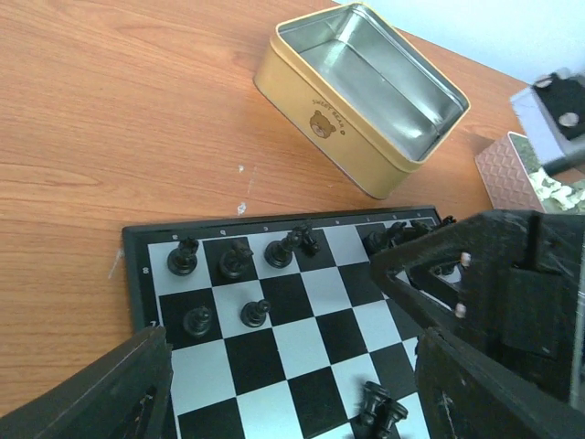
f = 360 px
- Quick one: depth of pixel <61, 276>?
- about 0.202 m
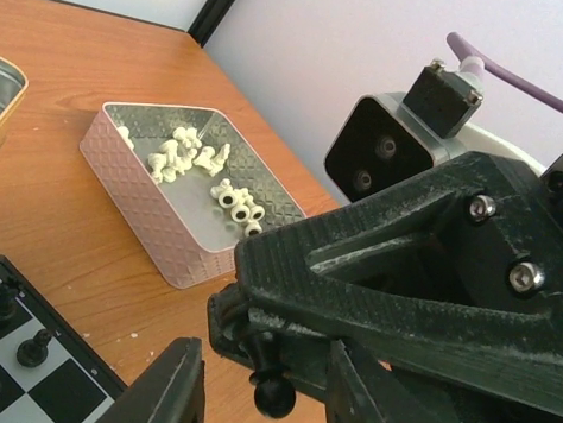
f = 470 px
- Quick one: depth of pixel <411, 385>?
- about 0.115 m
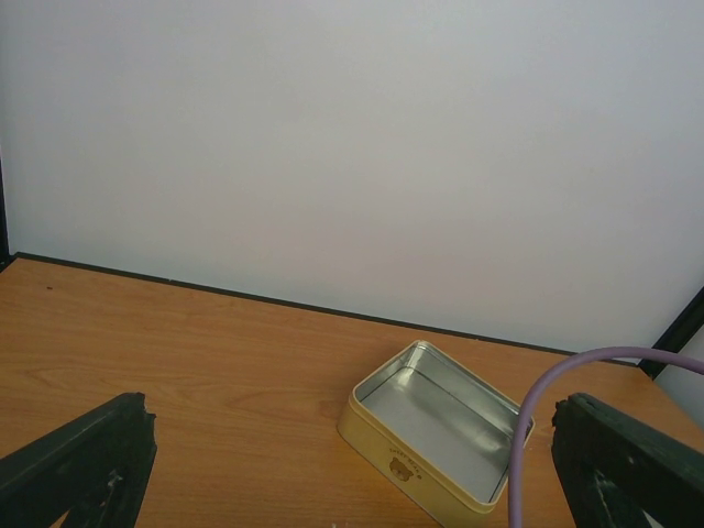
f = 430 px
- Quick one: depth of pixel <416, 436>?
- about 0.525 m
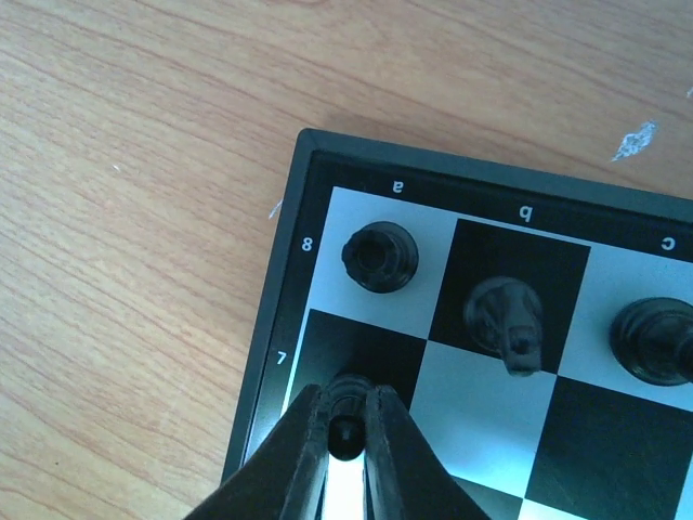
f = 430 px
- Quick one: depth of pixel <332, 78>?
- about 0.128 m
